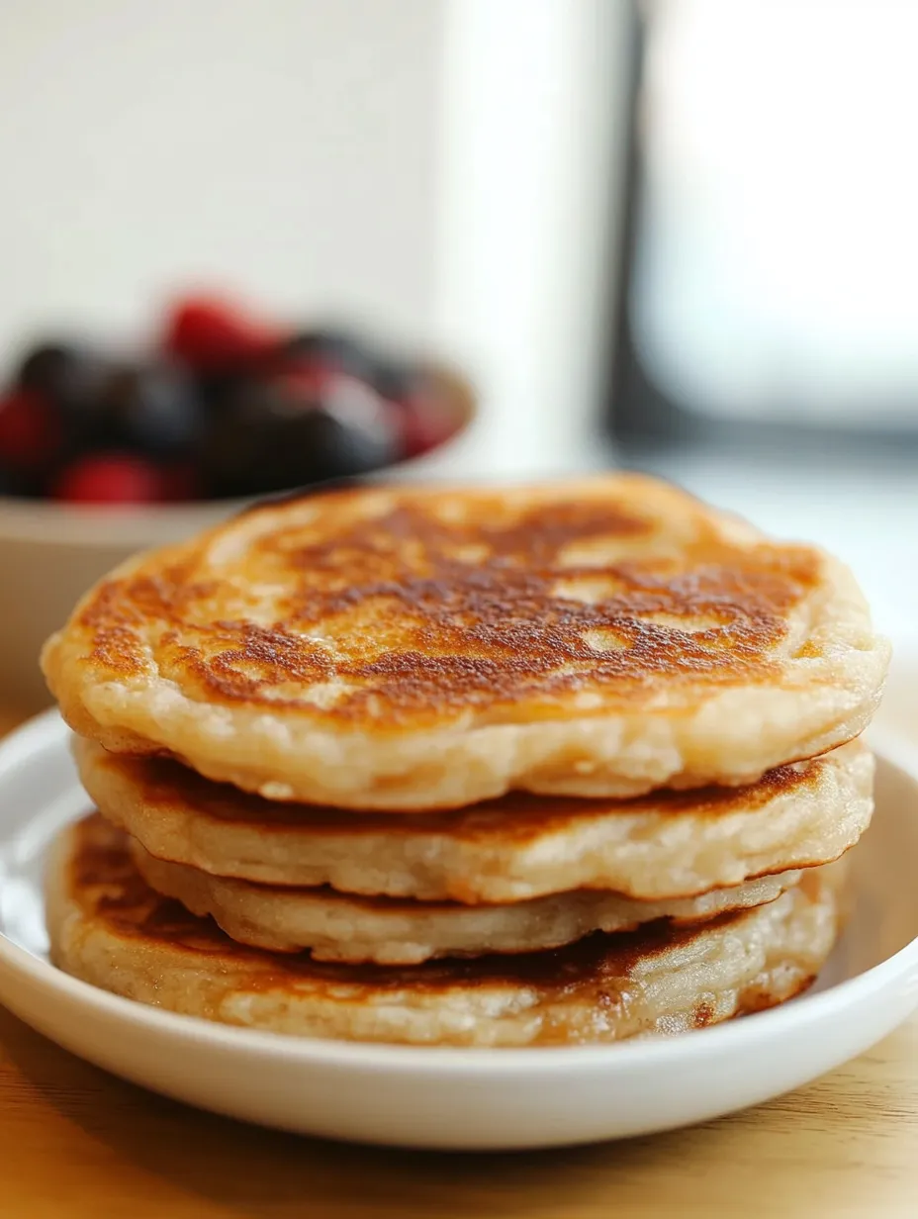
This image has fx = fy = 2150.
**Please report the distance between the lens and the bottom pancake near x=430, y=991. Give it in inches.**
9.8in.

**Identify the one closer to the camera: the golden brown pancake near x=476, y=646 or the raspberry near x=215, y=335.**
The golden brown pancake.

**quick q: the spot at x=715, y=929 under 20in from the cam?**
Yes.

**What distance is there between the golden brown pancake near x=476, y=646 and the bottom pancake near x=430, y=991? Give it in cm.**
4.5cm.

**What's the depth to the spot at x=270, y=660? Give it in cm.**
26.7cm.

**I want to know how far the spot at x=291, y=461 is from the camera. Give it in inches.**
15.0in.

